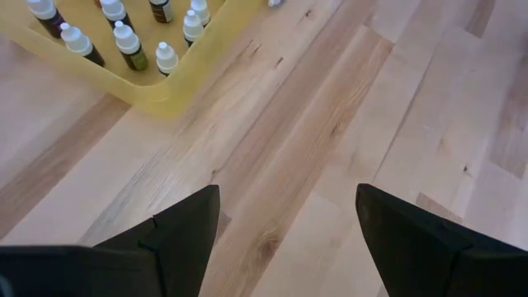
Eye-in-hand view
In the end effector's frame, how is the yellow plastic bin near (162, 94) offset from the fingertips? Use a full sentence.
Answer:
In gripper coordinates, the offset from the fingertips to the yellow plastic bin near (162, 94) is 8.5 centimeters left, 2.8 centimeters up and 9.8 centimeters forward.
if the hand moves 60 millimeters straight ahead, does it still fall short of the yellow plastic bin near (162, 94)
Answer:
Yes
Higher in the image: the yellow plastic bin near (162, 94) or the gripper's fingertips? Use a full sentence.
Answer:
The yellow plastic bin near (162, 94) is higher in the image.
